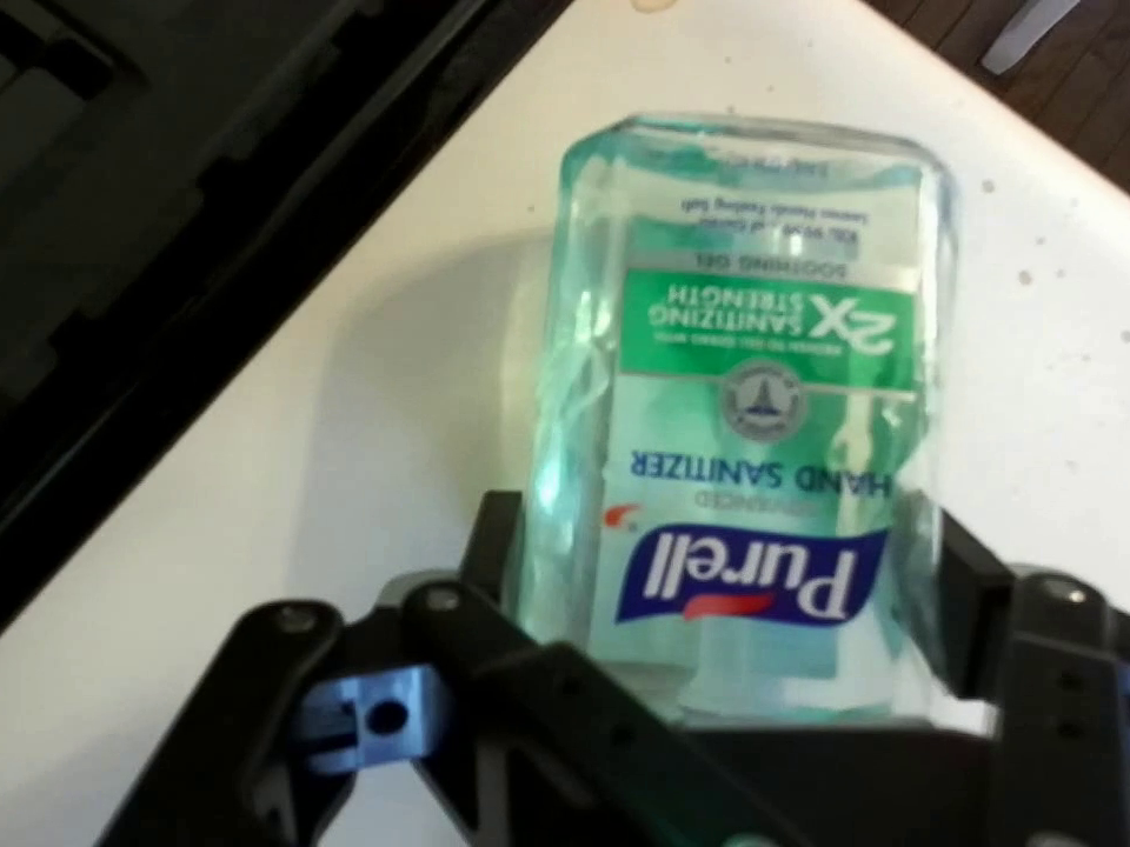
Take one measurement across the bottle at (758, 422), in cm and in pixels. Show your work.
Physical size ≈ 6.5 cm
Edge pixels: (538, 407), (931, 435)
Size in the image = √((931 - 538)² + (435 - 407)²) = 394 px
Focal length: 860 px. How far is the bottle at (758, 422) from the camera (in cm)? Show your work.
Depth = focal length × physical size / size in the image = 860 × 6.5 / 394 = 14.2 cm
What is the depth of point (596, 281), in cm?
14.5
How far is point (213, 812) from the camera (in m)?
0.083
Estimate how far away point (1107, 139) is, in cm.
114.6
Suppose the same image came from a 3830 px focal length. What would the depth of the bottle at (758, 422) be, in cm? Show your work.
Depth = focal length × physical size / size in the image = 3830 × 6.5 / 394 = 63.2 cm
